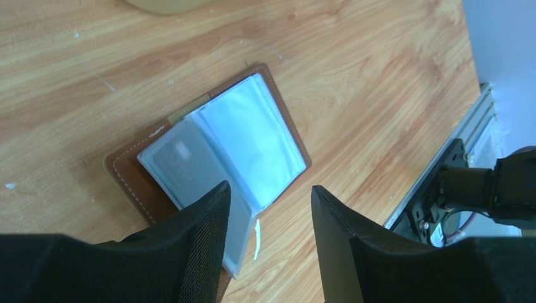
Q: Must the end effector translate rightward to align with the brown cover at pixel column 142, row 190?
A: no
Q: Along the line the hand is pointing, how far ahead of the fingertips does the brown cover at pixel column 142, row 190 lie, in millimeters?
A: 8
